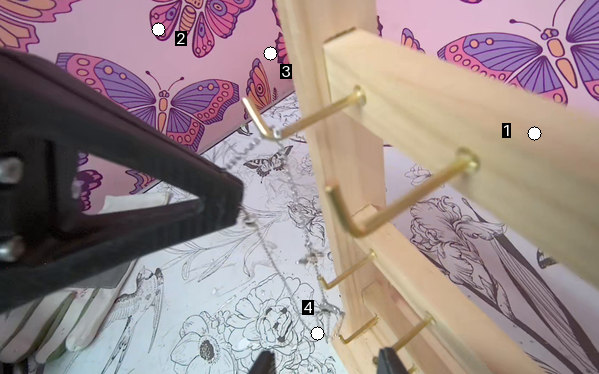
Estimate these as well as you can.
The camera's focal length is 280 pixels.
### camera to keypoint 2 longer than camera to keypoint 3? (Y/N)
N.

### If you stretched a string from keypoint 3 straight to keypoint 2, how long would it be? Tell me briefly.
Somewhere around 22.6 centimeters.

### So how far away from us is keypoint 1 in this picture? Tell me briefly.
Depth: 5.6 centimeters.

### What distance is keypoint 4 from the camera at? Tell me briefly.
Approximately 29.6 centimeters.

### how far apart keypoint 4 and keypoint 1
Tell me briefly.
roughly 28.7 centimeters

